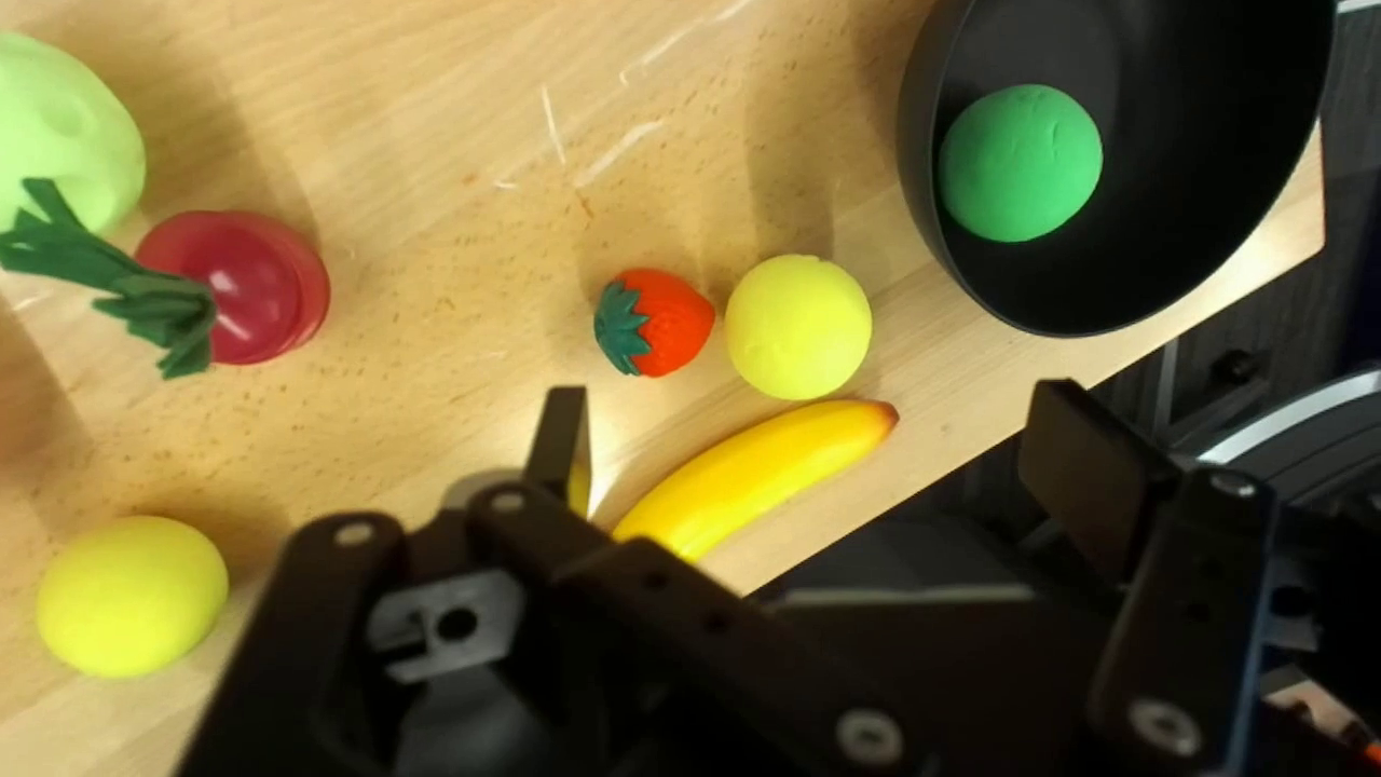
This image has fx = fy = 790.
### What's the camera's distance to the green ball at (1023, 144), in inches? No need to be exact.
11 inches

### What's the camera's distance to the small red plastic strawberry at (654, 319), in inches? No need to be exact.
12 inches

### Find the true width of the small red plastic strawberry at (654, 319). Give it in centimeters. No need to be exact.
4 centimeters

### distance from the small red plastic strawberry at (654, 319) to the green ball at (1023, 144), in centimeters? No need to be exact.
15 centimeters

